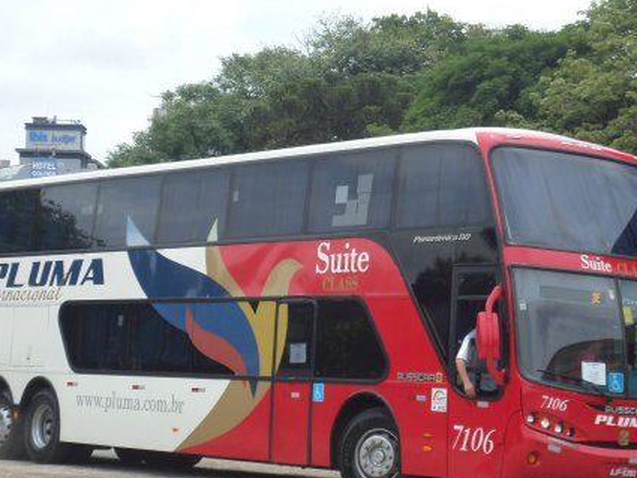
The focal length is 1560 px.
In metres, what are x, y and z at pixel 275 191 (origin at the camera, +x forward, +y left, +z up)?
(18.94, 0.53, 0.58)

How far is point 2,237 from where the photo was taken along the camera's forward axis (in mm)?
23667

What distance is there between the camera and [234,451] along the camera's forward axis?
62.8 ft

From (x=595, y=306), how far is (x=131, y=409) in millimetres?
7370

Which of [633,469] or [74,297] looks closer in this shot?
[633,469]

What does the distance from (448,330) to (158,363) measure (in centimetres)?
547

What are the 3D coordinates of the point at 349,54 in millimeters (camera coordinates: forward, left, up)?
(68990, -1392, 8166)

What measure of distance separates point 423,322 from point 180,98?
58.4 meters

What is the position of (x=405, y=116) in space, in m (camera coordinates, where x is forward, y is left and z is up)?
(53.44, -2.98, 4.22)

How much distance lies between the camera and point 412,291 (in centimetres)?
1679

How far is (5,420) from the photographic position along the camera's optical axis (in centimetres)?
2350

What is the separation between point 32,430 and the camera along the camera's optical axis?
22.8 meters

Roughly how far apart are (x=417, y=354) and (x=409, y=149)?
227 cm

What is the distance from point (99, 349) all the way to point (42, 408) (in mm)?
1802

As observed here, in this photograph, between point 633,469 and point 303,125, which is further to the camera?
point 303,125

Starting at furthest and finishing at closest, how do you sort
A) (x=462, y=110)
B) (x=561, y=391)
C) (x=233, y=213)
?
(x=462, y=110) → (x=233, y=213) → (x=561, y=391)

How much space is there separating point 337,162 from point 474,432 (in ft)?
12.6

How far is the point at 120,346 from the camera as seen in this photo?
834 inches

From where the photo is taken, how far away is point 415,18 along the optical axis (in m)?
75.7

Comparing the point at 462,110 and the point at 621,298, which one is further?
the point at 462,110

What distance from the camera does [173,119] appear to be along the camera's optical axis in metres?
68.6

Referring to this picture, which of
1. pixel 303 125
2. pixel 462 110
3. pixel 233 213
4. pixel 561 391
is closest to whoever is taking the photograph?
pixel 561 391

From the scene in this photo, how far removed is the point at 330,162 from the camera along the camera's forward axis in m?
18.2
